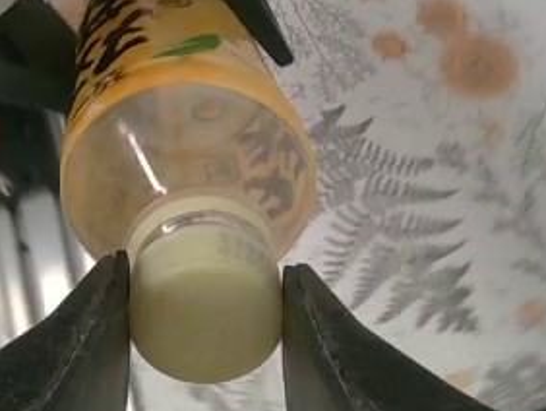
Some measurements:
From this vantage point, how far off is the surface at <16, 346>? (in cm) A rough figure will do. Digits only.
10

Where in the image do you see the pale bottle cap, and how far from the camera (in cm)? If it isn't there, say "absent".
<204, 307>, 14 cm

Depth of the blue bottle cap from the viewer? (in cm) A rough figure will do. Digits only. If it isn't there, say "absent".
absent

